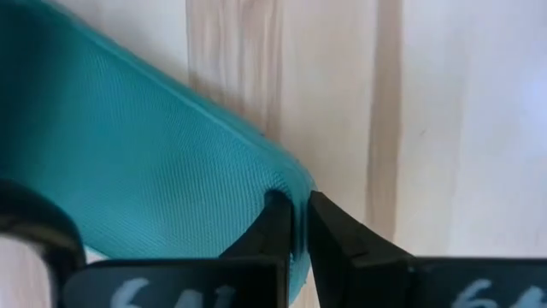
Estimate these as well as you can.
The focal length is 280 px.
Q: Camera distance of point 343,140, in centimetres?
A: 14.2 centimetres
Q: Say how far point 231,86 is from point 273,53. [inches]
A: 1.0 inches
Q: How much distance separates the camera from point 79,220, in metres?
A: 0.141 metres
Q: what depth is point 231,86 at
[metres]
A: 0.140 metres
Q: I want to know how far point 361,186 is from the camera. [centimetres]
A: 14.5 centimetres
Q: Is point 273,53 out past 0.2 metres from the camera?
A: No
